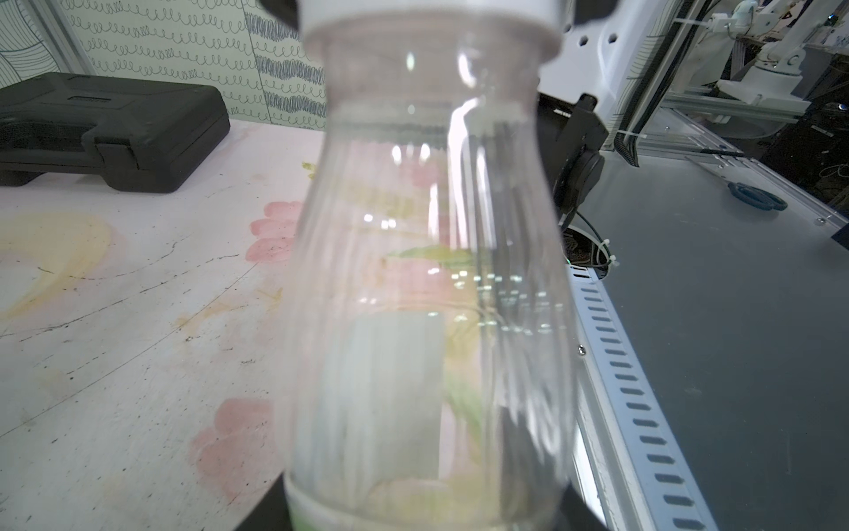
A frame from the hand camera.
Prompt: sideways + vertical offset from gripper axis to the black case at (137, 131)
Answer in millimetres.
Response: In the gripper frame, pointing the fingers straight at the black case at (137, 131) calls for a shift of 313 millimetres to the left and 56 millimetres up.

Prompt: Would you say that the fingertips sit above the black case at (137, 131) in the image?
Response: No.

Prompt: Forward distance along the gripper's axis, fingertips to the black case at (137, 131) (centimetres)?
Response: Approx. 29.1 centimetres.

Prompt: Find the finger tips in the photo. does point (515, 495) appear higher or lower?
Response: In the photo, point (515, 495) appears lower than the finger tips.

